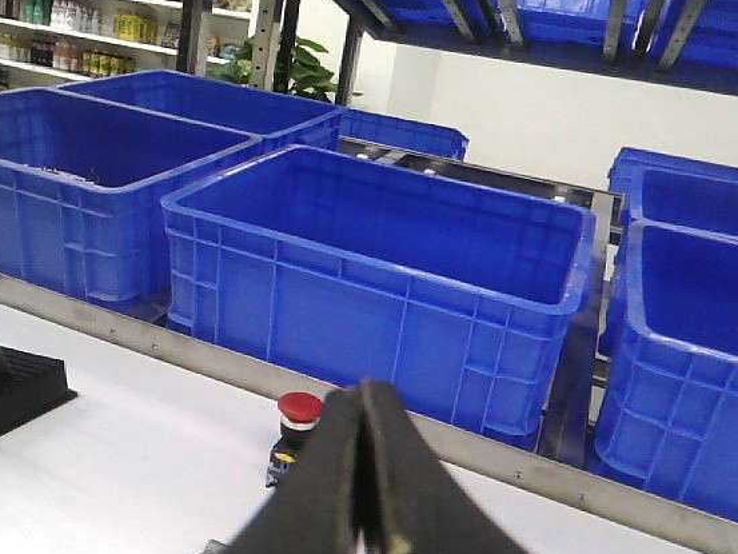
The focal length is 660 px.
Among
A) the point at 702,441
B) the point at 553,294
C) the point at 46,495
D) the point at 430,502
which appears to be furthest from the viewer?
the point at 553,294

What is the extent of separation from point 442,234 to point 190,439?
450 millimetres

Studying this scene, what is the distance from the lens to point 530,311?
0.572 m

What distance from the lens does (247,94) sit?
1297 mm

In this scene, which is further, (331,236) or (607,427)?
(331,236)

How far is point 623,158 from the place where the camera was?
70.32 inches

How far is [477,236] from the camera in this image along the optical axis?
0.885 m

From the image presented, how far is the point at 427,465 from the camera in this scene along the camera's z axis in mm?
86

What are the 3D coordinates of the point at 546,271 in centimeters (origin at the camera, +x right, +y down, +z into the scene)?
(23.2, -0.7, 86.8)

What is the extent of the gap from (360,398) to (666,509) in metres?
0.575

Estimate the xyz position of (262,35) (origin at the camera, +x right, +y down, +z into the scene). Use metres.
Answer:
(-0.298, -0.674, 1.813)

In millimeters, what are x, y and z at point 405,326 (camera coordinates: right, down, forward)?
(34, 47, 625)

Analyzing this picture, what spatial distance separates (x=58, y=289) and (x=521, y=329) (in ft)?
1.764

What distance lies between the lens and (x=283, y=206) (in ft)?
3.064

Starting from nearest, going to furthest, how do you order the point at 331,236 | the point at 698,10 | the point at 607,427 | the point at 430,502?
the point at 430,502 < the point at 607,427 < the point at 331,236 < the point at 698,10

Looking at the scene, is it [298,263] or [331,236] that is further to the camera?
[331,236]

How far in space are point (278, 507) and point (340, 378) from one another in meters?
0.605

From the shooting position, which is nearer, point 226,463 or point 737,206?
point 226,463

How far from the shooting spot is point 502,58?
235.6cm

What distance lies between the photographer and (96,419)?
0.603 meters

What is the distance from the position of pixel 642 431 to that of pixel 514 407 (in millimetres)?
108

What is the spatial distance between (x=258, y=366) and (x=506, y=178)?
0.988 m

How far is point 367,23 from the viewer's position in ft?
7.670
